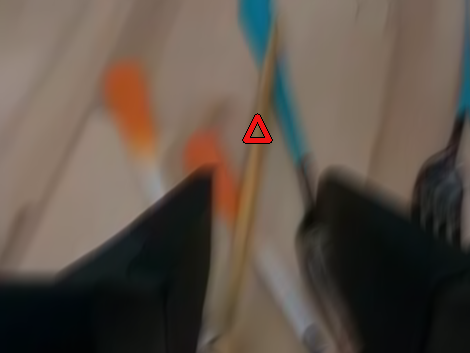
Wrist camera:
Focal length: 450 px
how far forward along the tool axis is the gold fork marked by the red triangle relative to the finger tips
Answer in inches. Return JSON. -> {"answer_in": 4.0}
